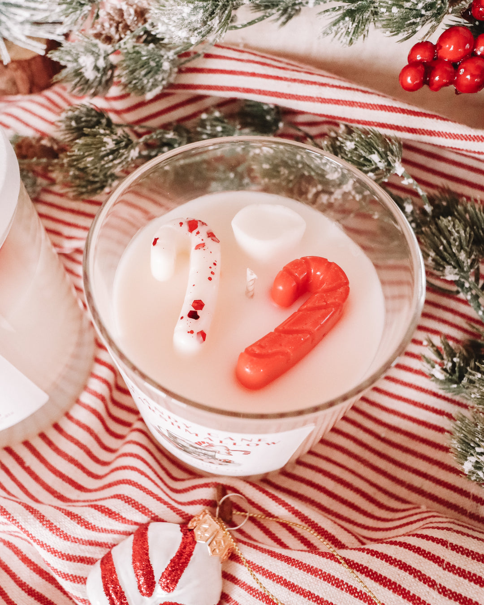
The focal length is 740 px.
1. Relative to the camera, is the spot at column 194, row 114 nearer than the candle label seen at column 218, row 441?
Nope
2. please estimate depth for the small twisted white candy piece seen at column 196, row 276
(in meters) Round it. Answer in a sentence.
The distance from the camera to the small twisted white candy piece seen at column 196, row 276 is 0.21 meters.
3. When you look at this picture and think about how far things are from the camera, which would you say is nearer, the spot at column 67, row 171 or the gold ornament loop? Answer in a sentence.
The spot at column 67, row 171 and the gold ornament loop differ in depth, and the closer of them is the gold ornament loop.
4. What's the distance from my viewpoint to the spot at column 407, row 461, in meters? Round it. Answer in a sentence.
The depth of the spot at column 407, row 461 is 0.25 meters.
